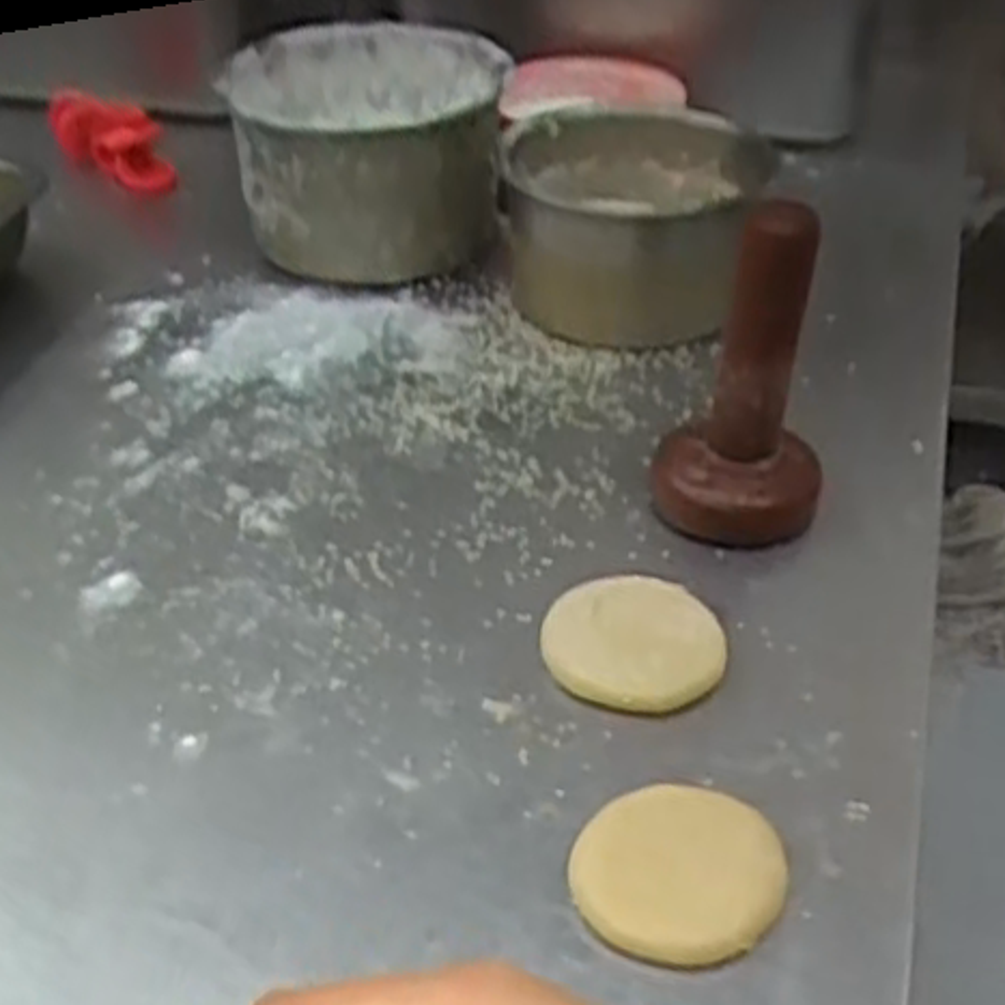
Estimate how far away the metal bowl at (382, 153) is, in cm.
72.0
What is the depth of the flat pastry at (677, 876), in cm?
41.2
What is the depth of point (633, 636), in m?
0.485
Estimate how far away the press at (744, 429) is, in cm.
52.7
